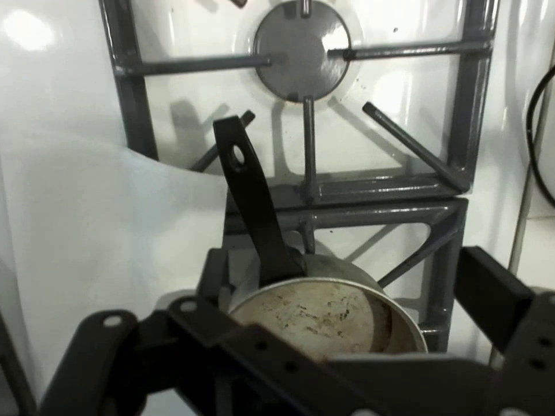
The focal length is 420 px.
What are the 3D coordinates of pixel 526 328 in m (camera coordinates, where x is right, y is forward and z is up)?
(0.056, 0.098, -0.027)

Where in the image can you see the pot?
[320,318]

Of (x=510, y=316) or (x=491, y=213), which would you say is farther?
(x=491, y=213)

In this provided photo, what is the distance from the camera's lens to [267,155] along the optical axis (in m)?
0.353

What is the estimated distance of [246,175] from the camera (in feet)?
0.814

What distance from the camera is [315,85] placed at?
0.306 m

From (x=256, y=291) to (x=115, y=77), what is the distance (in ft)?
0.590

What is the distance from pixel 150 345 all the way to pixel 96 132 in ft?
0.824

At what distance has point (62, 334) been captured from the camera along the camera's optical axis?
1.216 ft

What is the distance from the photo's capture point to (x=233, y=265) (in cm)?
36.5

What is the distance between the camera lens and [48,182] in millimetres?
319

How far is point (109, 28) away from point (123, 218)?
0.461ft

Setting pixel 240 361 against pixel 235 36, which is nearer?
pixel 240 361

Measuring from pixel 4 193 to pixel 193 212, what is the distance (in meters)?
0.159

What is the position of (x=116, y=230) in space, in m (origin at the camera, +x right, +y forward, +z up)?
(-0.131, 0.341, -0.019)

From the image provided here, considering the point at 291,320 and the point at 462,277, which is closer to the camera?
the point at 462,277

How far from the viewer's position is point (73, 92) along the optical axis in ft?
1.001

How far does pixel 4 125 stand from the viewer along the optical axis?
31.0cm
